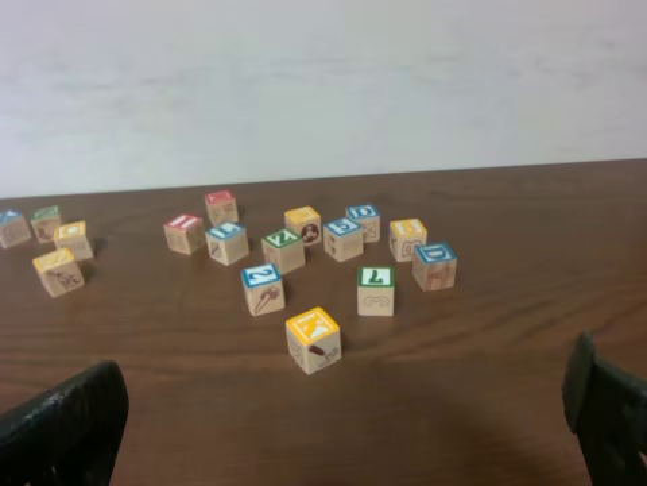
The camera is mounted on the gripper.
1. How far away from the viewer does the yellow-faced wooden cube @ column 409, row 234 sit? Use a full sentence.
In this image, the depth of the yellow-faced wooden cube @ column 409, row 234 is roughly 43 centimeters.
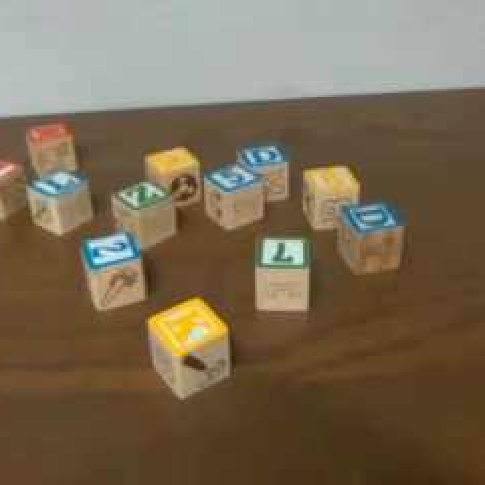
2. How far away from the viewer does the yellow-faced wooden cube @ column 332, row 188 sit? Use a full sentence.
In this image, the depth of the yellow-faced wooden cube @ column 332, row 188 is roughly 43 centimeters.
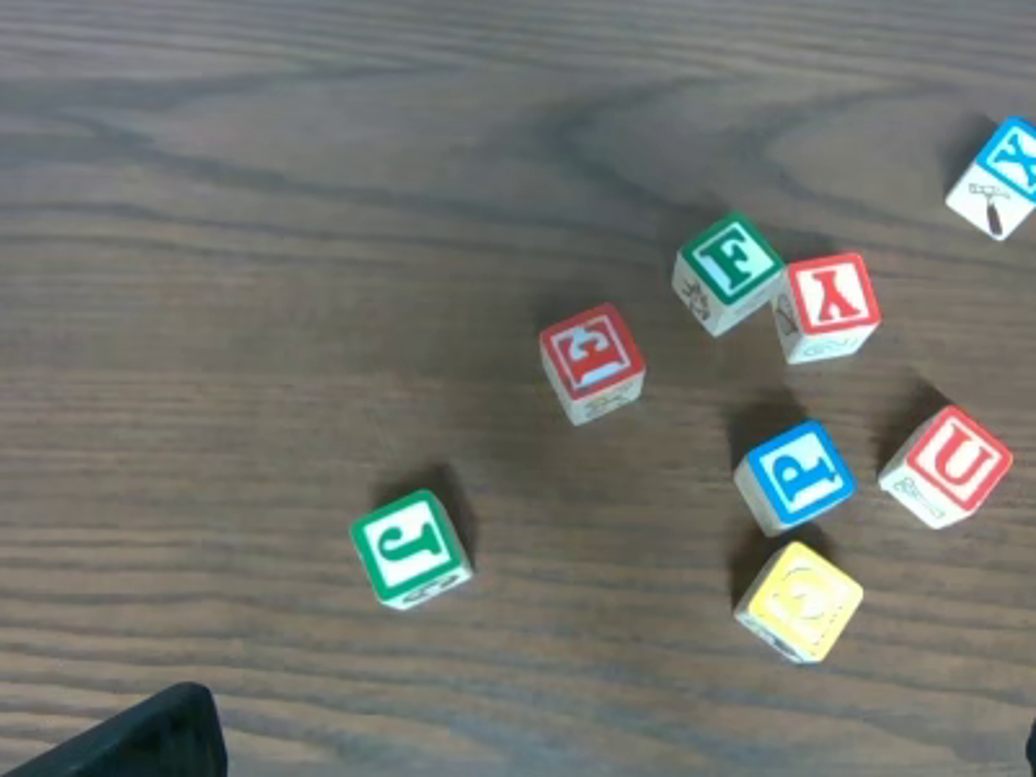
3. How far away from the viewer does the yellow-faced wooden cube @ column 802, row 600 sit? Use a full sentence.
In this image, the depth of the yellow-faced wooden cube @ column 802, row 600 is roughly 28 centimeters.
